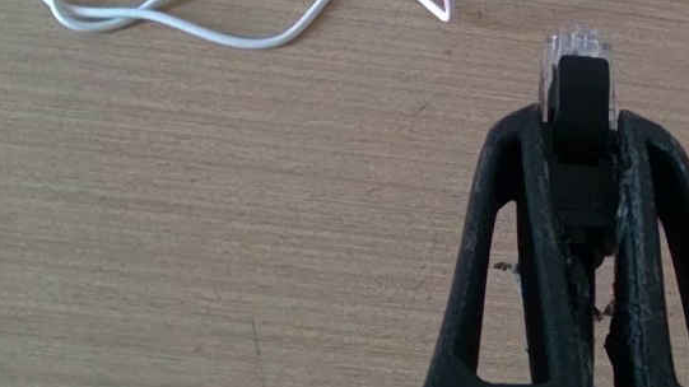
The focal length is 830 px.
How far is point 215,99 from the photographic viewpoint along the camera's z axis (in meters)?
0.274

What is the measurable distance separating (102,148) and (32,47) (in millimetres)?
43

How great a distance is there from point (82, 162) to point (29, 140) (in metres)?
0.018

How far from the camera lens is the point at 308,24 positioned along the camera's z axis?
28.1 cm

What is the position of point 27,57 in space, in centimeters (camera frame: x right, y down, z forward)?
(-9.9, -4.4, 28.5)

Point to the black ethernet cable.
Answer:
[578,87]

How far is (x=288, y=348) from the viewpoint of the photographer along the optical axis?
0.249 m

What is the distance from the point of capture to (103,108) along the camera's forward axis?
0.277 m

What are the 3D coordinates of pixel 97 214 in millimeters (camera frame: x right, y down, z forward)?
(-72, 6, 266)

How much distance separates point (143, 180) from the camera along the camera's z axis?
0.268 m

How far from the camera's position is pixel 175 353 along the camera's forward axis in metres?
0.251

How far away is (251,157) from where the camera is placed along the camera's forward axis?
0.267 m

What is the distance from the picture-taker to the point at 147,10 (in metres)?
0.282
